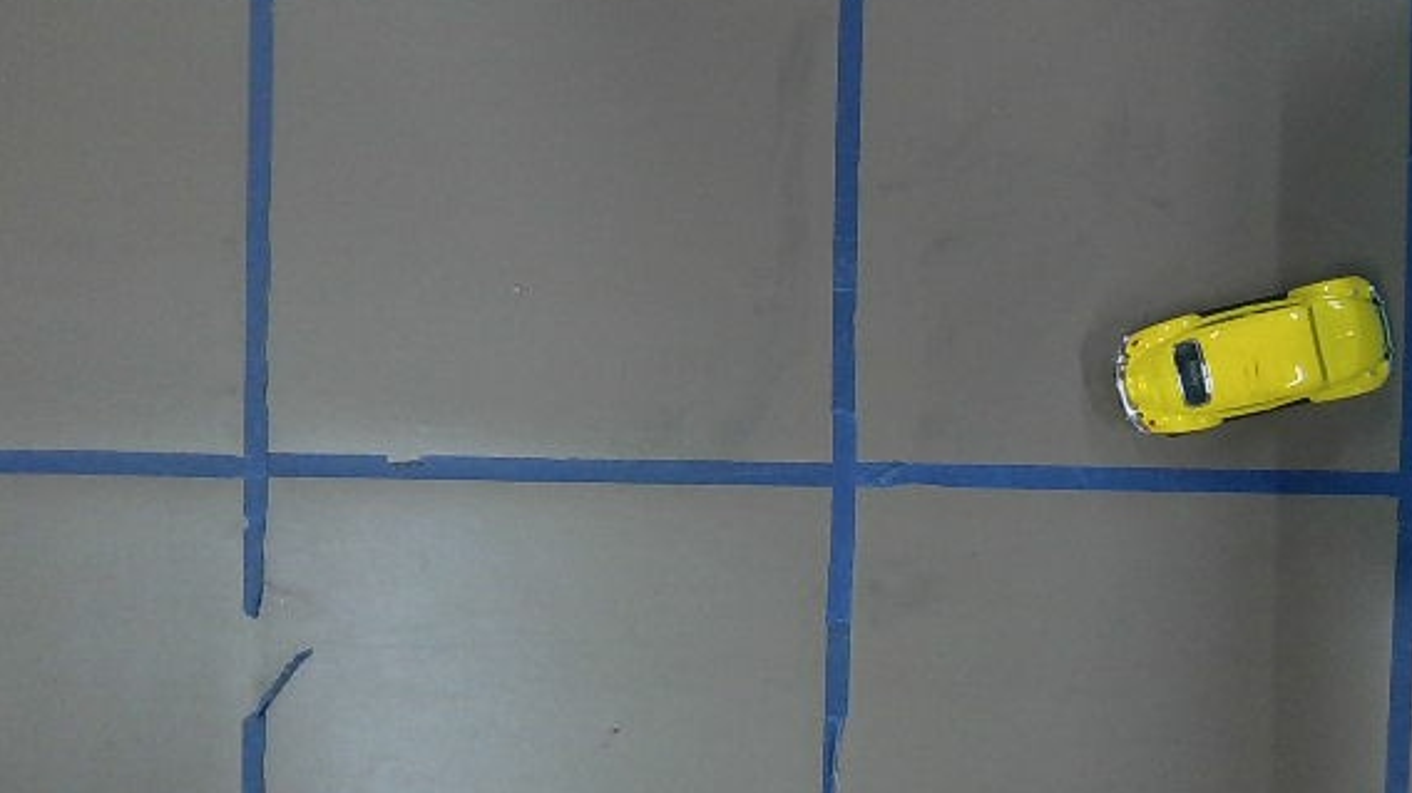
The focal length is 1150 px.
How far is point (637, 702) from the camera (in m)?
0.49
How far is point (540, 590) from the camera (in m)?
0.48
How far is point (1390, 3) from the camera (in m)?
0.48
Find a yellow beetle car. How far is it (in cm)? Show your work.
Location: (1316, 341)
Opposite edges: (1120, 387), (1389, 327)
Span in the image = √((1389 - 1120)² + (387 - 327)²) = 276 px
True span ≈ 10.9 cm
Distance = focal length · true span / span in the image = 1150 · 10.9 / 276 = 45.4 cm
